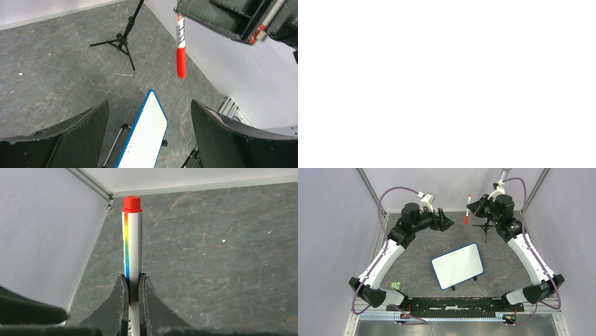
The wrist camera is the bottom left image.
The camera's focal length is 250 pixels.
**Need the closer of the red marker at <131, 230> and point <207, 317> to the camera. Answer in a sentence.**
Between the red marker at <131, 230> and point <207, 317>, the one that comes first in depth is the red marker at <131, 230>.

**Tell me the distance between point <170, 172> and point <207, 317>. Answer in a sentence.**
Point <207, 317> lies at a distance from point <170, 172> of about 16.3 in.

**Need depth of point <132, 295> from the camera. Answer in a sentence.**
Point <132, 295> sits 4.2 in from the camera.

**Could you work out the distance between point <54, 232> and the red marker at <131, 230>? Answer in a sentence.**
From point <54, 232> to the red marker at <131, 230> it is 30.2 in.

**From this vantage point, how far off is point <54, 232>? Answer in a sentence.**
Seen from the camera, point <54, 232> lies at a depth of 32.7 in.

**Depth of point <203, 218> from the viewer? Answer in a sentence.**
Relative to the camera, point <203, 218> sits at a depth of 25.5 in.

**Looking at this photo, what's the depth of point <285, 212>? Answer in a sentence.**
Seen from the camera, point <285, 212> lies at a depth of 20.9 in.

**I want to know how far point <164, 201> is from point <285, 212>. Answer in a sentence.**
The estimated distance from point <285, 212> to point <164, 201> is 13.3 in.

